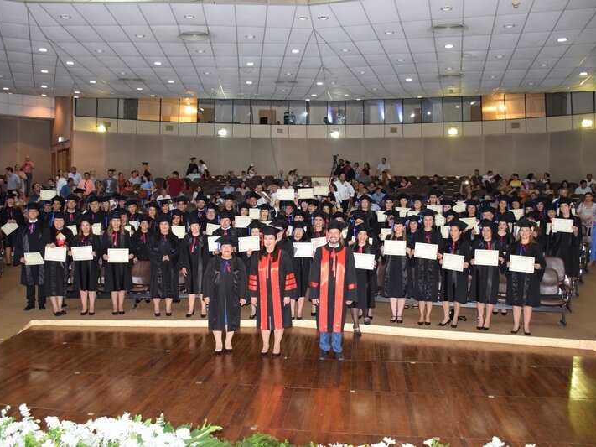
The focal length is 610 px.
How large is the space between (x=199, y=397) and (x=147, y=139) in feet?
78.8

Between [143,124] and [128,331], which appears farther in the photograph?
[143,124]

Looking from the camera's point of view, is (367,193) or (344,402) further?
(367,193)

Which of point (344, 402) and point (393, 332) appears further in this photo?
point (393, 332)

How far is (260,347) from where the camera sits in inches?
366

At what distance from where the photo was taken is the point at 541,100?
2760cm

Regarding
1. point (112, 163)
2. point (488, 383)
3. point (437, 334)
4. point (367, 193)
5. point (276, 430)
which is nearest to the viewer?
point (276, 430)

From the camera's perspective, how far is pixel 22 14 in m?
14.2

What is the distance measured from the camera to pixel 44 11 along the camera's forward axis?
14.0 meters

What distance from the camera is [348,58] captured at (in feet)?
61.3

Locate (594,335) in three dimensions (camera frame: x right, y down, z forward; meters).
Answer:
(4.68, 1.76, 9.70)

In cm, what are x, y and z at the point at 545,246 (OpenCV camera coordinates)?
(526, 50, 1305)

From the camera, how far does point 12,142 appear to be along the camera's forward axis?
2904 centimetres

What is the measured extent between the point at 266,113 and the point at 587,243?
19.6 metres

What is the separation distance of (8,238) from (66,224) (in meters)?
3.03

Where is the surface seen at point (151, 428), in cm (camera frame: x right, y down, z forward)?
(-69, 97, 284)

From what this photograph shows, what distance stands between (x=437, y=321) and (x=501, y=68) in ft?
40.1

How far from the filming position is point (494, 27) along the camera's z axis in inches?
597

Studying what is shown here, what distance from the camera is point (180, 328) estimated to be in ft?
34.1

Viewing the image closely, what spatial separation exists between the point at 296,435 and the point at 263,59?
14836 mm

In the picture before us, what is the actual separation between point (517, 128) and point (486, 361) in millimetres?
21712

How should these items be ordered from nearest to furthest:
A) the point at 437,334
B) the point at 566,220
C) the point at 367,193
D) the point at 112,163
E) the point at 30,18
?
the point at 437,334
the point at 566,220
the point at 30,18
the point at 367,193
the point at 112,163

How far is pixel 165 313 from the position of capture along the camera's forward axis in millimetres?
11034
